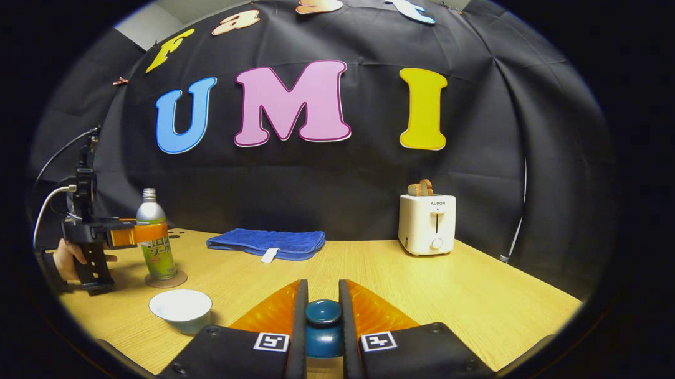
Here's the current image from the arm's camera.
What's the distance from my viewpoint to the wooden table at [452, 302]? 21.7cm.
depth from camera for the dark blue teacup lid at [322, 330] 8.2cm.
For this image, determine the depth of the spot at [253, 273]. 36.1cm.
